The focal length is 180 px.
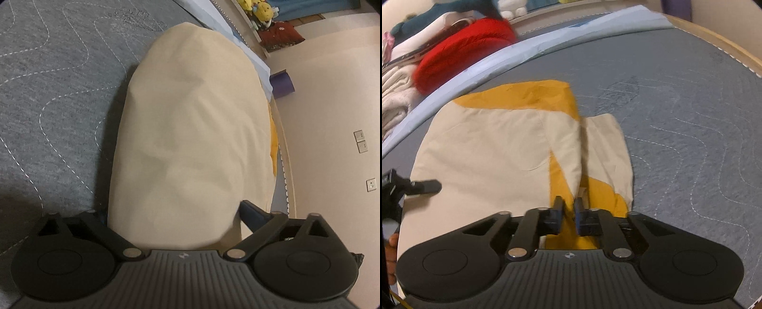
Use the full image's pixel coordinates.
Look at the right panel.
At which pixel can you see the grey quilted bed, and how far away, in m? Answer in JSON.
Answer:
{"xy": [690, 114], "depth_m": 0.257}

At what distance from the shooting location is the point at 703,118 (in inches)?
9.64

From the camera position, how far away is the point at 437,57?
55.3cm

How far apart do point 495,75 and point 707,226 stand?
75.8cm

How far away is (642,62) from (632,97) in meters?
0.184

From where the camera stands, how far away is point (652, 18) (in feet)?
1.871

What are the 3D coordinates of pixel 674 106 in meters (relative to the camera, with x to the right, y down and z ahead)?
(0.192, -0.099, 0.278)

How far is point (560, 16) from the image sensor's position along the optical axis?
3.168 feet

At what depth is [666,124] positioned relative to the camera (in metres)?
0.258

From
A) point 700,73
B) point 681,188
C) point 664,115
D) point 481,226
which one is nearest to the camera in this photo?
point 481,226

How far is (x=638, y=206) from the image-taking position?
7.63 inches

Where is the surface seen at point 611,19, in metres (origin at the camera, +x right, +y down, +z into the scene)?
(0.194, -0.659, 0.621)

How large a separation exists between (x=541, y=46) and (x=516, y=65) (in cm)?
12.7

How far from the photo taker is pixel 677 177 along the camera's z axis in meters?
0.202

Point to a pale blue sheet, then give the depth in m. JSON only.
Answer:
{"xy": [524, 50], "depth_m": 0.620}

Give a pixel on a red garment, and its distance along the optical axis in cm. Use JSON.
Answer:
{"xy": [462, 52], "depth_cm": 59.6}

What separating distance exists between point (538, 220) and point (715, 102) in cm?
38.9

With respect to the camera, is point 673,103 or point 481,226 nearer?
point 481,226

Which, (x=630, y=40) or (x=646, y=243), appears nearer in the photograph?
(x=646, y=243)

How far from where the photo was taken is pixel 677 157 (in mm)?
218
